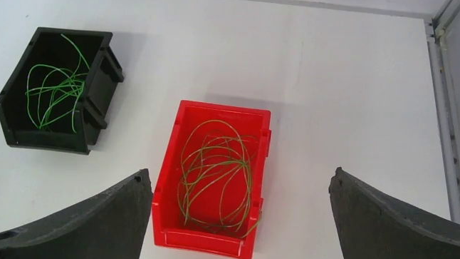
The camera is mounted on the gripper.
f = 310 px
Question: If I nudge the gripper to the left, will it move toward the black bin at (71, 133)? True or false?
Answer: true

Question: In this wrist camera shot, should the red plastic bin at (178, 235) be moved to the right or to the left to line up with the gripper?
Answer: right

Question: In the wrist camera image, which vertical direction is the red plastic bin at (178, 235) from the black bin at (71, 133)? Reply with down or up.
Answer: down

